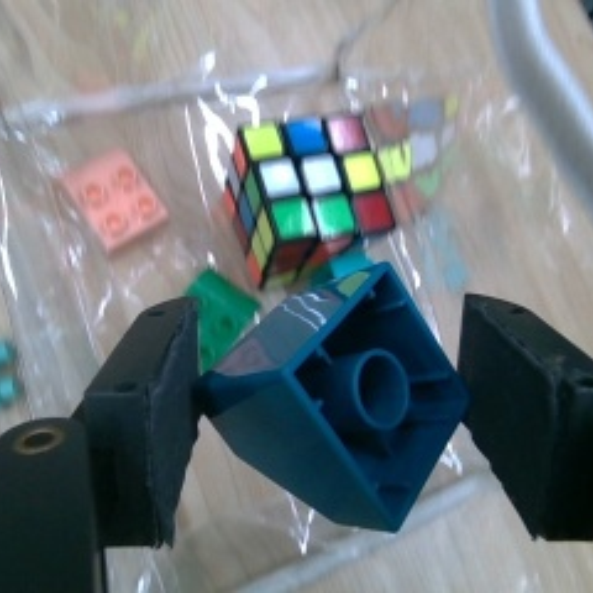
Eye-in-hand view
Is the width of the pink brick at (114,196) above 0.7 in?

yes

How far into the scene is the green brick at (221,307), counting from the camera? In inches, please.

9.3 in

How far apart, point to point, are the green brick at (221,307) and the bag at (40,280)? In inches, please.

3.3 in

